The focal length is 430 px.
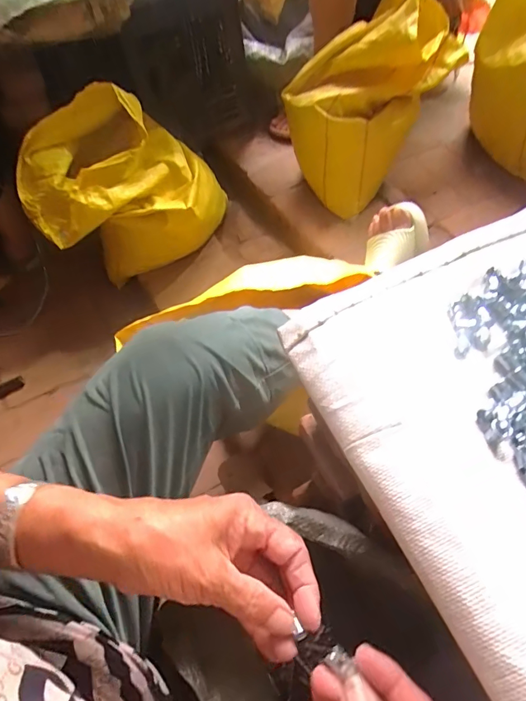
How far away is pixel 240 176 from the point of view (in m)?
1.164

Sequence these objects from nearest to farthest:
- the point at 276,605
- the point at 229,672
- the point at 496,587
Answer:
the point at 496,587 → the point at 276,605 → the point at 229,672

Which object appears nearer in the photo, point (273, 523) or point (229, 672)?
point (273, 523)

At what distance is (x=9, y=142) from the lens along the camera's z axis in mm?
1116

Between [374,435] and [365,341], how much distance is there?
66 millimetres

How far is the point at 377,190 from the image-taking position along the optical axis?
103.9 centimetres

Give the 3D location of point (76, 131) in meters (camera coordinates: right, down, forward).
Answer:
(-0.367, -0.432, 0.856)

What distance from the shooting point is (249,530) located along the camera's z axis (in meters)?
0.267

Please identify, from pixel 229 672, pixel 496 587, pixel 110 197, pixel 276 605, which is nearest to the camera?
pixel 496 587

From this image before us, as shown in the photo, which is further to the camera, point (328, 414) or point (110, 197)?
point (110, 197)

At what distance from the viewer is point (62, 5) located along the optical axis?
741mm

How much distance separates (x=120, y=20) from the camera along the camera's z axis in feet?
2.897

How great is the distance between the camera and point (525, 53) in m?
0.919

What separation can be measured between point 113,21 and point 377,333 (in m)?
0.938

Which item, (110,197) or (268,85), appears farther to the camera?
(268,85)

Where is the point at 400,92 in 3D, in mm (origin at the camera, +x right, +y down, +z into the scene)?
(309, -577, 939)

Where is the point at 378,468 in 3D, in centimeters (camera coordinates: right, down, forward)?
(6.9, 7.0, 25.0)

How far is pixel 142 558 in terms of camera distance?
244 mm

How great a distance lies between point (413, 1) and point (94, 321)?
96.2cm

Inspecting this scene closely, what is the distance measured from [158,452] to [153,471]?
0.016 m

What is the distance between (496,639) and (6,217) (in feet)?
3.539

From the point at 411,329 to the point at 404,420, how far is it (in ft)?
0.234

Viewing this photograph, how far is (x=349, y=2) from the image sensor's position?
1.051 meters
